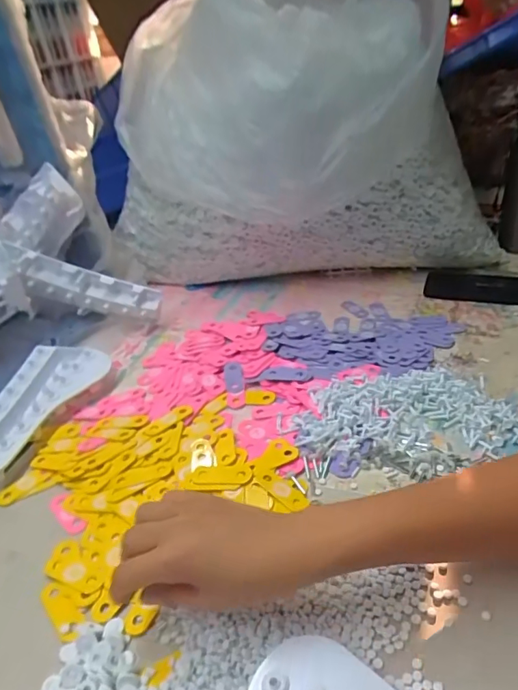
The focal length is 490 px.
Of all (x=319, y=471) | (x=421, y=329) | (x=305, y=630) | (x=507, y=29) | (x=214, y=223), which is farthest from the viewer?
(x=507, y=29)

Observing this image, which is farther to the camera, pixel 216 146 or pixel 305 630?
pixel 216 146

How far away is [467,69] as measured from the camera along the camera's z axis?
1010 millimetres

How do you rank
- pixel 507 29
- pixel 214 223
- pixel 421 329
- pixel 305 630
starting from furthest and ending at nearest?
pixel 507 29, pixel 214 223, pixel 421 329, pixel 305 630

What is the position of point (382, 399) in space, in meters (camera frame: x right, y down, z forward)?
(0.149, 0.067, 0.565)

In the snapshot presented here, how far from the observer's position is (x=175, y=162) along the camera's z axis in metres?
0.739

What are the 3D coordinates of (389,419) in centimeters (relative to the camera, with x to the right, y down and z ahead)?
(15.1, 8.7, 54.1)

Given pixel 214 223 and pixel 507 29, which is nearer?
pixel 214 223

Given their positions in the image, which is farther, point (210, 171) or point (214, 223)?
point (214, 223)

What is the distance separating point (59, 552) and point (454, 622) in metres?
0.367

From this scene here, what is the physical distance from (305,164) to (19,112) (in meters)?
0.370

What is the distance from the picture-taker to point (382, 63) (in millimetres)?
649

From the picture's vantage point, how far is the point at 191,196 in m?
0.736

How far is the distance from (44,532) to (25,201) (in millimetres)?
471

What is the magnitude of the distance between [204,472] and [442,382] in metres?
0.301

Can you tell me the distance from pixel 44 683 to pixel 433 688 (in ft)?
0.981

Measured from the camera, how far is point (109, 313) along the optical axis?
79.7cm

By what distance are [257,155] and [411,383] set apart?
0.360 meters

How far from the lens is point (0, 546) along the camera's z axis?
1.597ft

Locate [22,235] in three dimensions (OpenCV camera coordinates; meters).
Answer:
(-0.333, -0.149, 0.769)

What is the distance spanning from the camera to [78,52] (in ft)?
5.048

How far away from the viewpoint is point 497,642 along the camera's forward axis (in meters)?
0.325

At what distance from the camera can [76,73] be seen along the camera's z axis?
5.138ft
